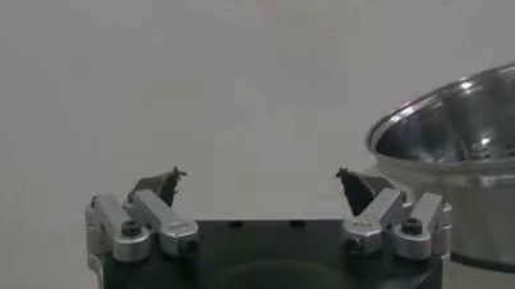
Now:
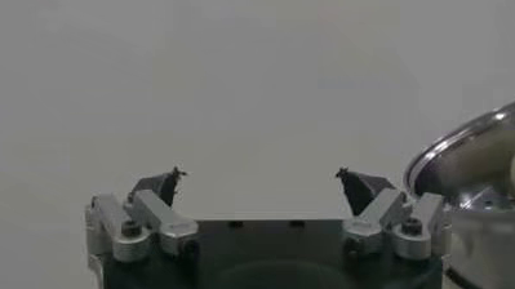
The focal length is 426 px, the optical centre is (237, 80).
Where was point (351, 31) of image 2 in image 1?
out of view
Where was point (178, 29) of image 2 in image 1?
out of view
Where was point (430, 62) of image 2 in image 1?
[405, 34]
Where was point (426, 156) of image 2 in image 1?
[391, 120]
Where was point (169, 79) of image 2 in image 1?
[142, 34]
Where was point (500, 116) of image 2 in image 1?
[466, 85]
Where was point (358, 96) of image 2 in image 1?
[331, 63]
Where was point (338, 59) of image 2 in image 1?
[314, 26]
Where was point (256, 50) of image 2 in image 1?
[232, 11]
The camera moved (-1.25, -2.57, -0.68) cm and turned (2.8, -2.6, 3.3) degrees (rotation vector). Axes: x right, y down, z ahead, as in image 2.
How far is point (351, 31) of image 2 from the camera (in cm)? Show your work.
Same point in image 1: out of view, so can't triangulate
Depth ~ 63.5 cm
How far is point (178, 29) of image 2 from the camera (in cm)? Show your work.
Same point in image 1: out of view, so can't triangulate
Depth ~ 61.9 cm
